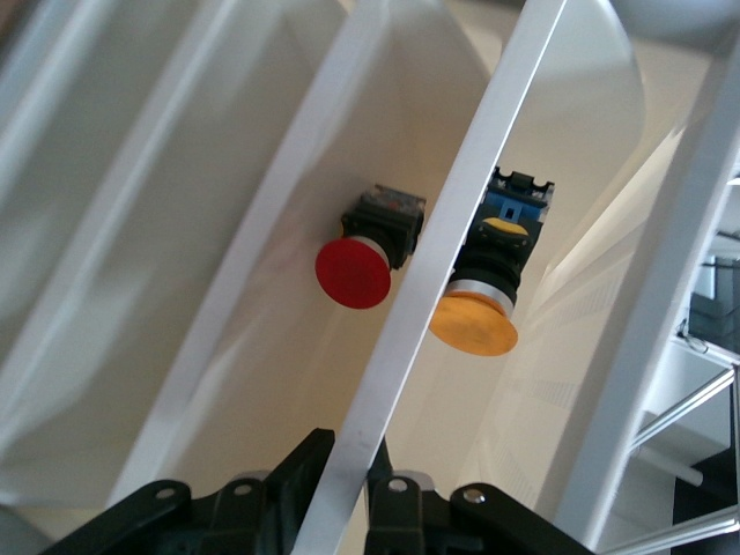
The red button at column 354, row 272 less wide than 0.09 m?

yes

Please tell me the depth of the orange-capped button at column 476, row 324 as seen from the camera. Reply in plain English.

The orange-capped button at column 476, row 324 is at a depth of 0.194 m.

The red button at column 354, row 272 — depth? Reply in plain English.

The camera sees the red button at column 354, row 272 at a depth of 0.215 m.

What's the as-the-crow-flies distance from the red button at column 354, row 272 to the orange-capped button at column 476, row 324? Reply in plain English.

A straight line from the red button at column 354, row 272 to the orange-capped button at column 476, row 324 would be 0.062 m long.

